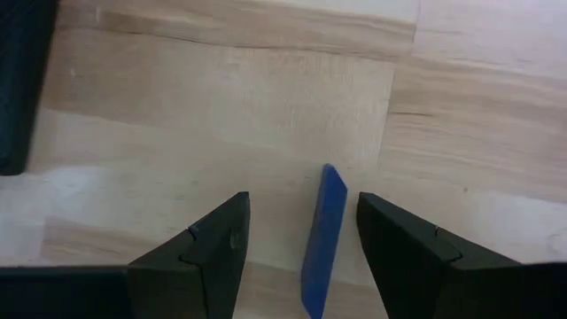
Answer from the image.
(1) Give me the direct distance from pixel (214,28) to the scissors at (323,234). Use inches.
Solution: The straight-line distance between pixel (214,28) and the scissors at (323,234) is 3.4 in.
(2) Compare pixel (417,241) with the scissors at (323,234): which one is closer to the camera?
Solution: Of pixel (417,241) and the scissors at (323,234), the shallower in depth is pixel (417,241).
(3) For this image, determine the depth of pixel (510,238). Use inches.
Solution: The camera is separated from pixel (510,238) by 3.9 in.
